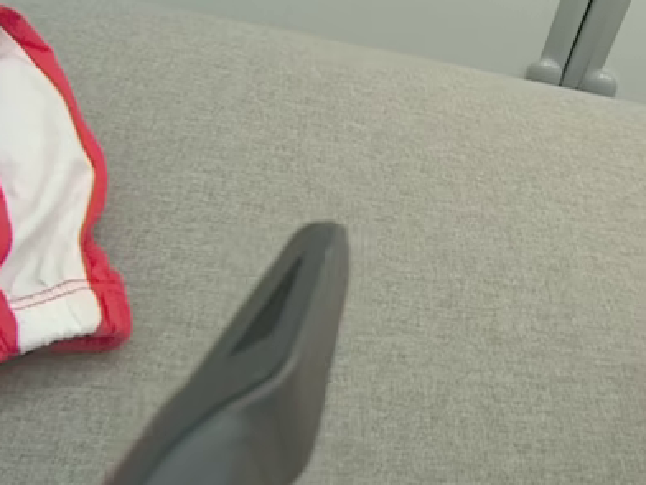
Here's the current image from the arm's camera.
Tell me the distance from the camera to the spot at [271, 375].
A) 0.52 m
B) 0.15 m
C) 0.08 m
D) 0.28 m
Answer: C
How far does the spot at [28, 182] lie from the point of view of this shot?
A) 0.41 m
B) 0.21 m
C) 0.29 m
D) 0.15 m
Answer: C
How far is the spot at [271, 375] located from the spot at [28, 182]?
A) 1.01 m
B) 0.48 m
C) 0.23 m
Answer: C
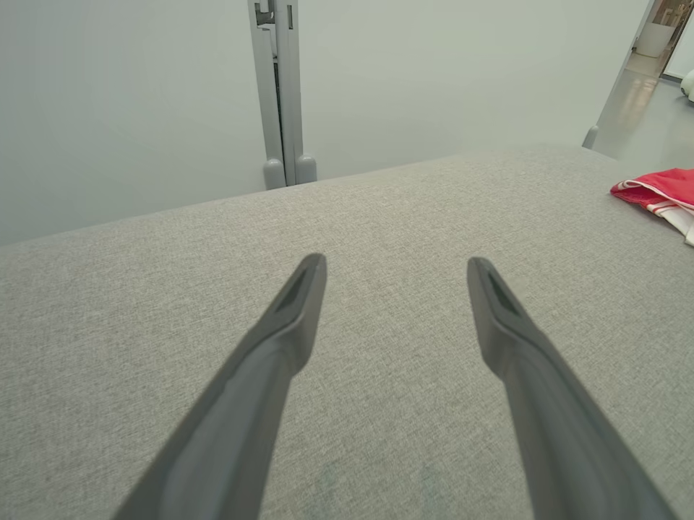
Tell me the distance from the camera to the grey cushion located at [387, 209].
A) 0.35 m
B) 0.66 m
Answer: A
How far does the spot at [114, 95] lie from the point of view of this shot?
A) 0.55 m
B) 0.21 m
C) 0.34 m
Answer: A
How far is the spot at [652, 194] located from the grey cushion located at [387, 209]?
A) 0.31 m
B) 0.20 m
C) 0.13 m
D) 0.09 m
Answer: A
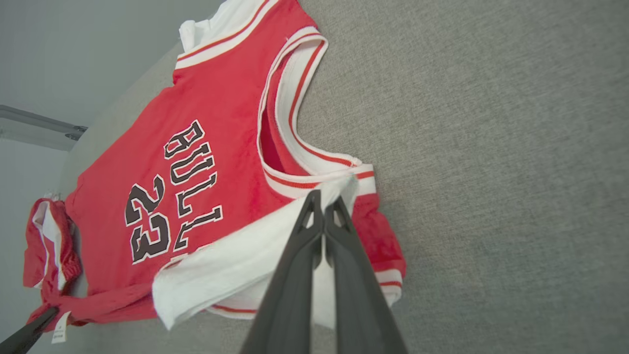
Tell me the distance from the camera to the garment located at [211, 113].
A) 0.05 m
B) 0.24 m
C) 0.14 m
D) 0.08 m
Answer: B
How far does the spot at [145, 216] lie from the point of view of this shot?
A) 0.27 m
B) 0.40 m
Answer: A
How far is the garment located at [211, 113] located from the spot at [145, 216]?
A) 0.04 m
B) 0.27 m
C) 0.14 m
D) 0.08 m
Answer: C
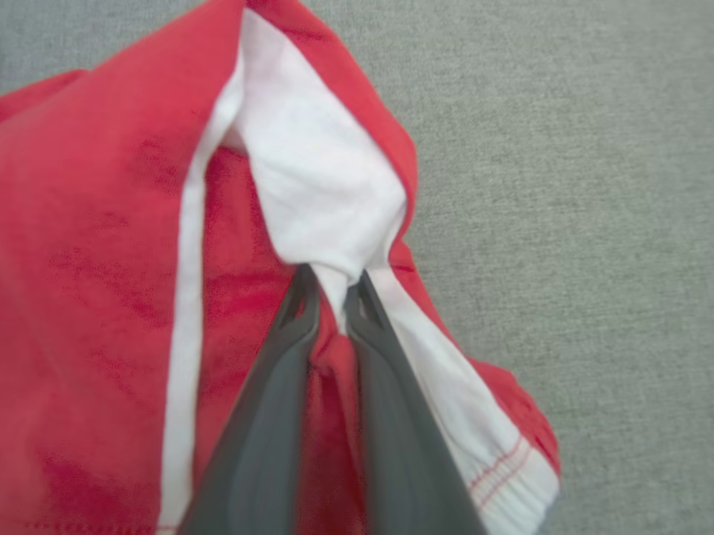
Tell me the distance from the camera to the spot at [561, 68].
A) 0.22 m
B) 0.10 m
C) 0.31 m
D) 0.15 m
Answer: D
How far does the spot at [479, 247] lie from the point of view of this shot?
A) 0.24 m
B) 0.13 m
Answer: B
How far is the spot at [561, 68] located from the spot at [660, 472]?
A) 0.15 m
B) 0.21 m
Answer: A
